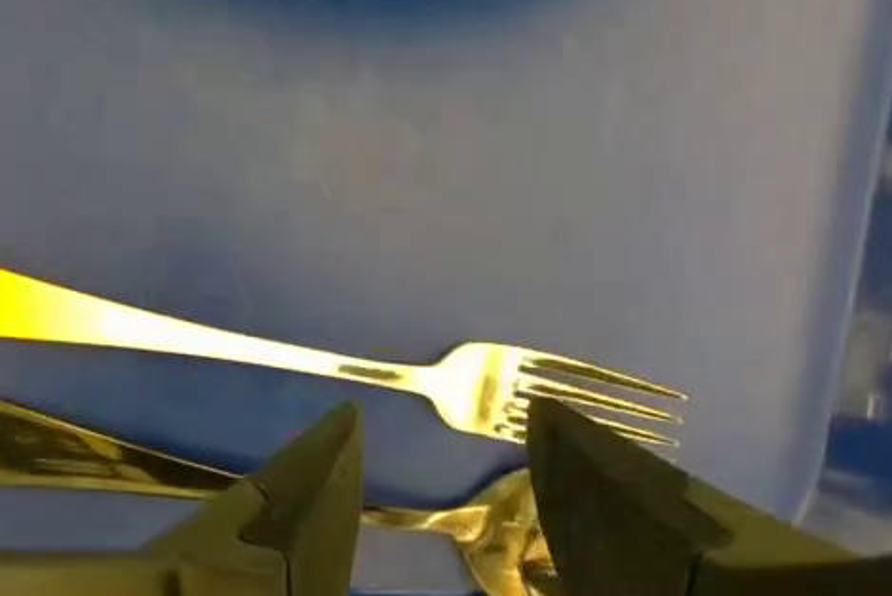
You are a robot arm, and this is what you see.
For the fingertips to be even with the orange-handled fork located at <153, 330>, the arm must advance 2 centimetres.
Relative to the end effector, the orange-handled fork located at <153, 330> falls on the left.
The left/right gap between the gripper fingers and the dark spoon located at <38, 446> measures 8 centimetres left.
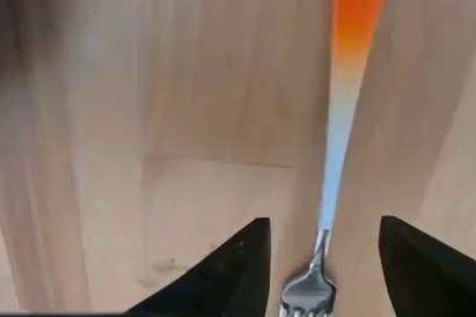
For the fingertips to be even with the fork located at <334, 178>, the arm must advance 3 centimetres.
